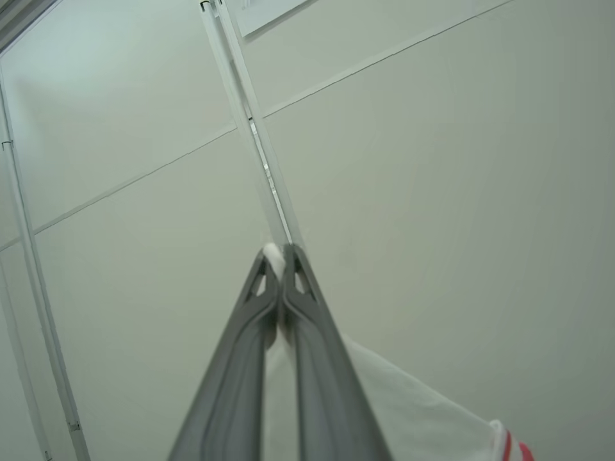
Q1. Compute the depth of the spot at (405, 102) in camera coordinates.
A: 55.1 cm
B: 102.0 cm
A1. A: 55.1 cm

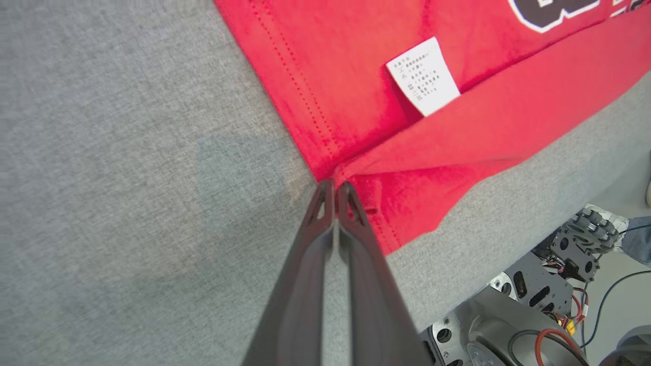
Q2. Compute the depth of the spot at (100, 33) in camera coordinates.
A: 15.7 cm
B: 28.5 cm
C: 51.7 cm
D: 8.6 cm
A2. D: 8.6 cm

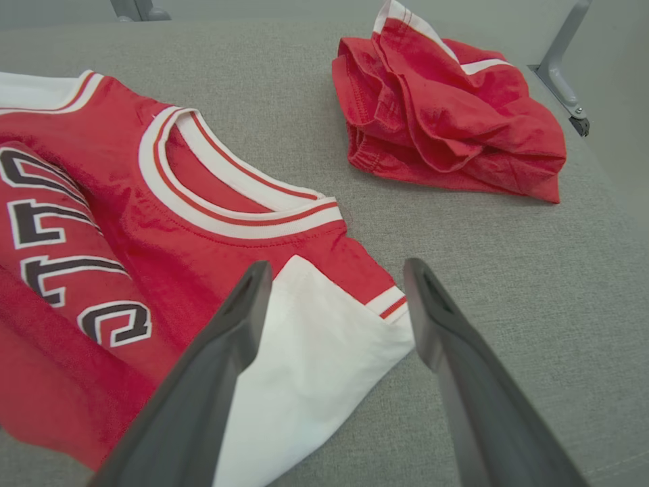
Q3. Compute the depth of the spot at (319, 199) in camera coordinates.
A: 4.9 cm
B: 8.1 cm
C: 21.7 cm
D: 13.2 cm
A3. C: 21.7 cm

